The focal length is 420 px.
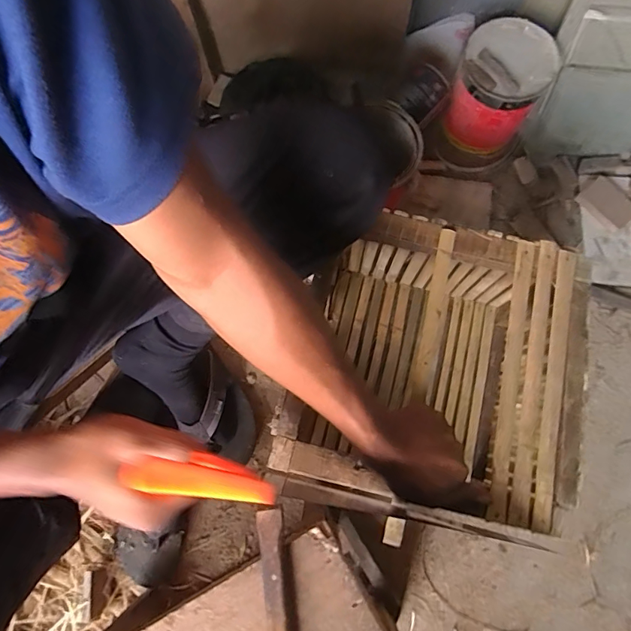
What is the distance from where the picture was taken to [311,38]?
30.46 inches

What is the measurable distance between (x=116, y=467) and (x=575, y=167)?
0.896 meters

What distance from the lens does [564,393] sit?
18.09 inches

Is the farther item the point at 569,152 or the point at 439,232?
the point at 569,152

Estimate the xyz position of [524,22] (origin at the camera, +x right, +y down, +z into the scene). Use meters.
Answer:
(0.351, -0.491, 0.712)

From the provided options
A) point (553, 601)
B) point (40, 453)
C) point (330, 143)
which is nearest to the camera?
point (40, 453)

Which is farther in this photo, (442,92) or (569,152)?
(569,152)

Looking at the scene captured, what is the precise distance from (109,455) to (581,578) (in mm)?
730

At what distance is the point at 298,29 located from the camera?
2.518 feet

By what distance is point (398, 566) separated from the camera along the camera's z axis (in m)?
0.660

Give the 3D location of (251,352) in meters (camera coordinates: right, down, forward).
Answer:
(-0.050, 0.029, 0.329)

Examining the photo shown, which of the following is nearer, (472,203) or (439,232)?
(439,232)

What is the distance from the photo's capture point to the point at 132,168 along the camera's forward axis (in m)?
0.203

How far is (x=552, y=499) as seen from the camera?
1.431 ft

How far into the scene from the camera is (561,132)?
30.96 inches

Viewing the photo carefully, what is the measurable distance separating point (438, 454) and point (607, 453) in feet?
1.565

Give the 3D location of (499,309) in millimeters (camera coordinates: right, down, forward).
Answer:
(309, -11, 710)

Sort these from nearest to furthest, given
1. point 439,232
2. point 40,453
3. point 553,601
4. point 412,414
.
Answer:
1. point 40,453
2. point 412,414
3. point 439,232
4. point 553,601

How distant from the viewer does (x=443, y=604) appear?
64.6 centimetres

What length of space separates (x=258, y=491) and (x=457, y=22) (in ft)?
2.992

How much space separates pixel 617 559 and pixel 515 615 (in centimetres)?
18.6

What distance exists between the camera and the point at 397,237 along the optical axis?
0.511 metres

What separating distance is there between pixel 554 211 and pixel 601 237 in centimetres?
9.6
